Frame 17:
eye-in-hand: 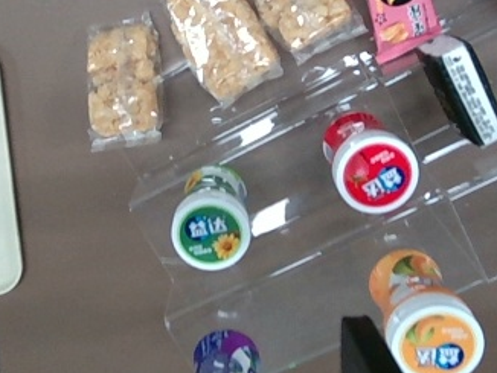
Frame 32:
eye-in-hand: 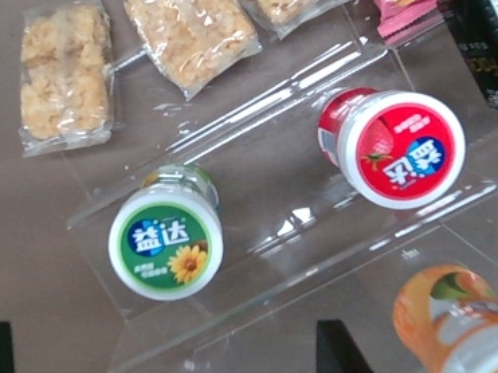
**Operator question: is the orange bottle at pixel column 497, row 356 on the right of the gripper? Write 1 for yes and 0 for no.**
1

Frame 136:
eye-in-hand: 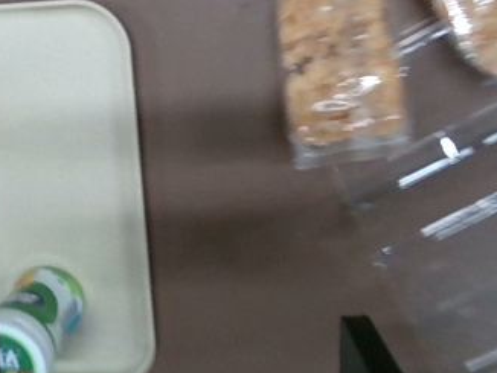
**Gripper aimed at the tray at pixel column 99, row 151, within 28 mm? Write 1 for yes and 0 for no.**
0

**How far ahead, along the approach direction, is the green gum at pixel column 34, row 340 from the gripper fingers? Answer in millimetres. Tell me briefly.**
Estimated 162 mm.

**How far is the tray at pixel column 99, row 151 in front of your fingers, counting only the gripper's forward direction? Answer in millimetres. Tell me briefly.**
Roughly 236 mm.

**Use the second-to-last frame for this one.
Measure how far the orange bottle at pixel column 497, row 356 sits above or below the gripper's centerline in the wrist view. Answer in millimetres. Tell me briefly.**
Shift 26 mm down to line up.

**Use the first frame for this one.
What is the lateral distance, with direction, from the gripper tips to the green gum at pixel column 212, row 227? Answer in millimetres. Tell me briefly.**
10 mm right or so.

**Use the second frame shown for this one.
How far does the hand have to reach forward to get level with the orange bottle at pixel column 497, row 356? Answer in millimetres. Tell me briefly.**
Something like 29 mm.

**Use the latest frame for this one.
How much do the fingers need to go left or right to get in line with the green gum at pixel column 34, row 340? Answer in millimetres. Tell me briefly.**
Approximately 90 mm left.

